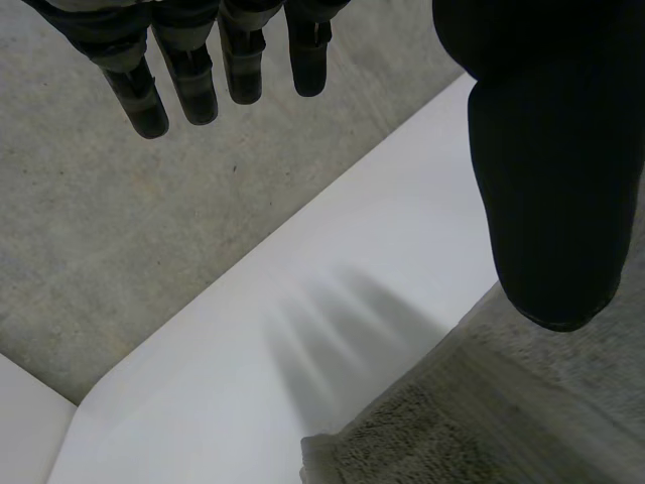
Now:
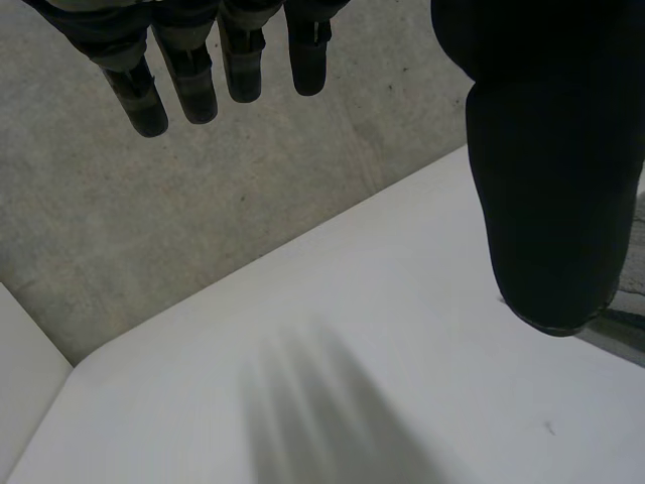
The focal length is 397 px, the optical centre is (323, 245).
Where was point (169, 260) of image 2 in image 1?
[162, 259]
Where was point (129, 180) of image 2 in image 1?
[91, 171]
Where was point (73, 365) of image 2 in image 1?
[75, 403]
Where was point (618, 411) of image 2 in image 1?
out of view
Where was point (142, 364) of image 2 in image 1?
[154, 394]
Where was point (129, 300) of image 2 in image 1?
[125, 316]
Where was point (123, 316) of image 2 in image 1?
[122, 335]
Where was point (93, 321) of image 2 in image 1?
[88, 348]
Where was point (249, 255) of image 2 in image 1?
[256, 235]
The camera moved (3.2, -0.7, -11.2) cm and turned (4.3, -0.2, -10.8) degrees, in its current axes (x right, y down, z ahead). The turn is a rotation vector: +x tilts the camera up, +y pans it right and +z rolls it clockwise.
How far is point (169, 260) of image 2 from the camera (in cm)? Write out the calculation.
Match in image 1: (162, 259)
Lens distortion: small
Corrected for the turn = (162, 259) rotated by (-4.3, 0.2, 10.8) degrees = (161, 258)
Shift in x = 161 − 169 = -8 px, too small to triangulate
Depth by eye ≈ 62.9 cm
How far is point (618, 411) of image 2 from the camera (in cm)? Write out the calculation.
Match in image 1: out of view, so can't triangulate
Depth by eye ≈ 18.4 cm
